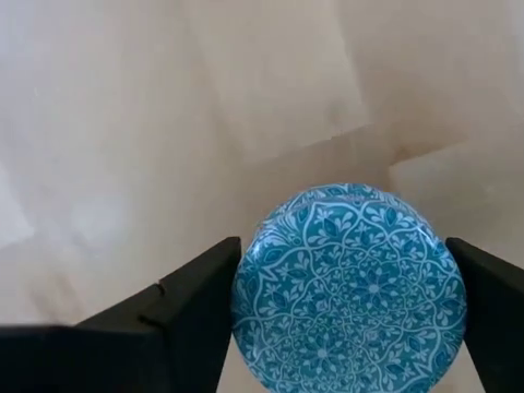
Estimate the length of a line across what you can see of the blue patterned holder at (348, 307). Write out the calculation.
Actual size ≈ 5.5 cm
Edges: (233, 288), (463, 288)
Size in pixels = 463 - 233 = 230 px
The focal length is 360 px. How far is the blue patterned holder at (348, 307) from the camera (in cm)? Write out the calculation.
Depth = focal length * actual size / size in pixels = 360 * 5.5 / 230 = 8.6 cm
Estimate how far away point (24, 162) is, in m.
0.134
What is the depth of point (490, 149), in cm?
11.2
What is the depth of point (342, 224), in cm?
8.1
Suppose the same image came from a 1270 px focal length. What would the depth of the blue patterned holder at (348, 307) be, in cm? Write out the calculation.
Depth = focal length * actual size / size in pixels = 1270 * 5.5 / 230 = 30.4 cm
